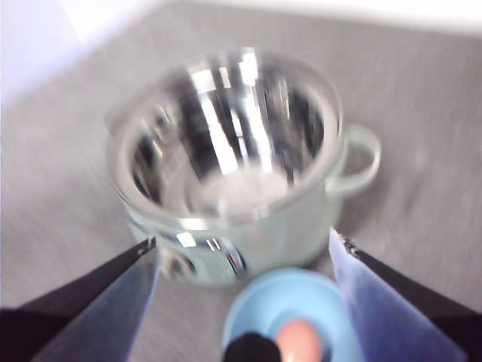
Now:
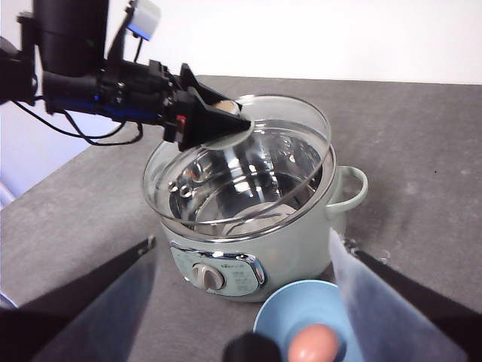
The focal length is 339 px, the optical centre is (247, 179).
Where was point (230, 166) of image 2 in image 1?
[207, 119]
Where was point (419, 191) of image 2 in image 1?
[429, 163]
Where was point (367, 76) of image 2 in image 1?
[379, 14]
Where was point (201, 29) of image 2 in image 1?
out of view
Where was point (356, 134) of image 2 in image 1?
[361, 86]
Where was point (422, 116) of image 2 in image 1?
[439, 70]
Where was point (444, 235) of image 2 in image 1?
[454, 220]
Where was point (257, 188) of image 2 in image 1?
[241, 147]
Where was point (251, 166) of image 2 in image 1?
[235, 121]
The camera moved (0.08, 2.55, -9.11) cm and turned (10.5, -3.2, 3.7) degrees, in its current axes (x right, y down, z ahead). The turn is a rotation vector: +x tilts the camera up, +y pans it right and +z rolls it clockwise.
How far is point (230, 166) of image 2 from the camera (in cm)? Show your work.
In image 1: (207, 119)
Lens distortion: small
Corrected for the turn = (207, 119) rotated by (-10.5, 3.2, -3.7) degrees = (225, 184)
Disparity in y = 184 - 166 = 18 px
Pixels from centre = 184 - 179 = 5 px
Depth = (focal length · move down - pixels from centre · move ahead) / disparity = (339 · 2.55 - 5 · (-9.11)) / 18 = (864.45 - (-45.55)) / 18 = 910 / 18 = 50.6 cm
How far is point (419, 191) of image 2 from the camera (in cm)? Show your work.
In image 1: (429, 163)
Lens distortion: small
Corrected for the turn = (429, 163) rotated by (-10.5, 3.2, -3.7) degrees = (456, 213)
Disparity in x = 456 - 419 = 37 px
Pixels from centre = 456 - 247 = 209 px
Depth = (focal length · move right - pixels from centre · move ahead) / disparity = (339 · 0.08 - 209 · (-9.11)) / 37 = (27.12 - (-1903.99)) / 37 = 1931.11 / 37 = 52.2 cm
